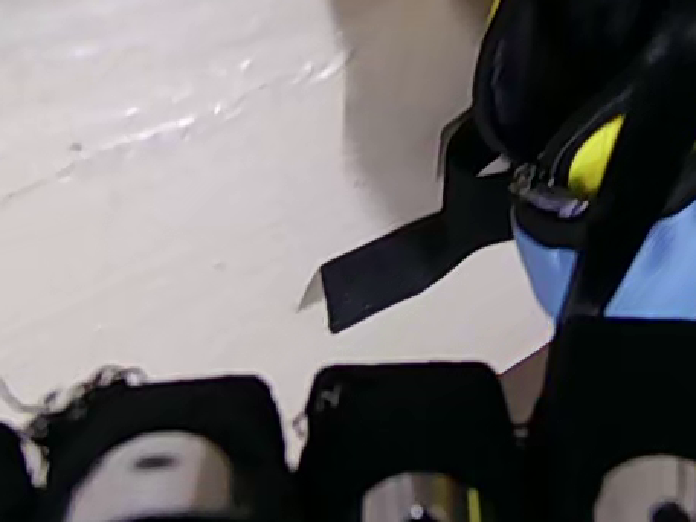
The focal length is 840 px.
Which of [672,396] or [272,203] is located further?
[272,203]

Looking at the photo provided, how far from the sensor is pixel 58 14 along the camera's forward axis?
151 mm

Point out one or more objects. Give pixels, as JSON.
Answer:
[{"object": "slider", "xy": [550, 190]}, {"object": "cord", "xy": [673, 121]}]

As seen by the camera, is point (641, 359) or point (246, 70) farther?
point (246, 70)

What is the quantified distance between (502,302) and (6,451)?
327 mm

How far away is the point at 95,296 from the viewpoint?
212 mm

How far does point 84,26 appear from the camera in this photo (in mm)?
156

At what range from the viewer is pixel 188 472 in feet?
0.220

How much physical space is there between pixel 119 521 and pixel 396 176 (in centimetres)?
19.8

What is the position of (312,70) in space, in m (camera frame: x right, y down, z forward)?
(-0.008, -0.044, 0.199)

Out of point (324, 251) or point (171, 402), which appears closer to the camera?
point (171, 402)

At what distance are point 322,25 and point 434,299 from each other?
167mm

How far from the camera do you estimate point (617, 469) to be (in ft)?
0.205

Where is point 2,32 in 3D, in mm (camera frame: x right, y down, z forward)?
(-57, -38, 147)

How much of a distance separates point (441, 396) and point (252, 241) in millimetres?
166

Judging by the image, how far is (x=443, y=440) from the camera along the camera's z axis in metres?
0.068

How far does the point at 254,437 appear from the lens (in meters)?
0.072

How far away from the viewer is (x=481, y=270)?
13.46 inches
